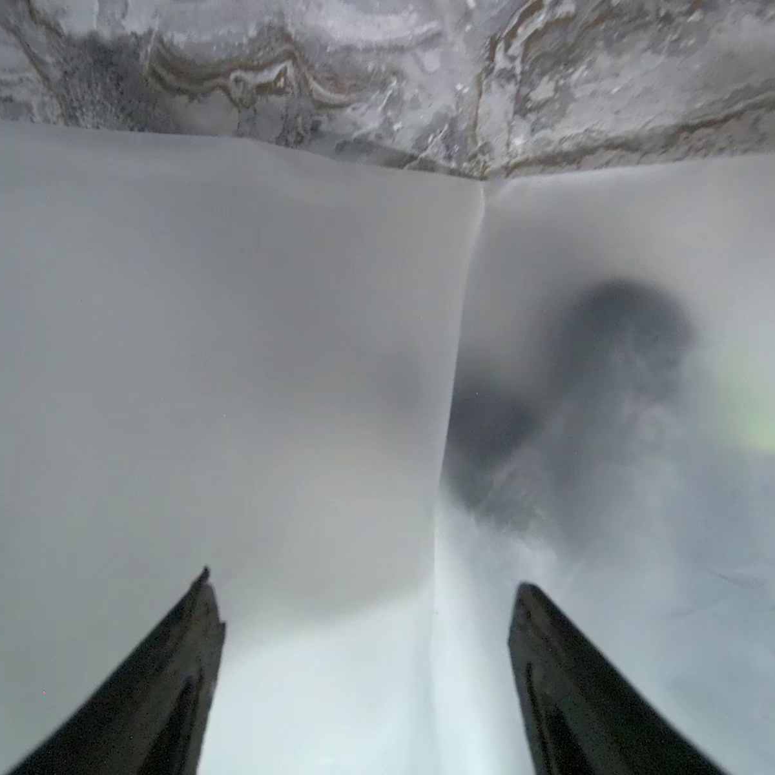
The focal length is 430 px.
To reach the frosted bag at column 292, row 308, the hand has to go left.
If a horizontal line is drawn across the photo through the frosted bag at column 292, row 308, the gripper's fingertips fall below it.
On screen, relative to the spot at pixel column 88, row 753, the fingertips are higher.
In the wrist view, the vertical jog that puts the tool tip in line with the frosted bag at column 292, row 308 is 3.3 centimetres up.
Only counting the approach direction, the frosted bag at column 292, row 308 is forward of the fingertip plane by 9.2 centimetres.
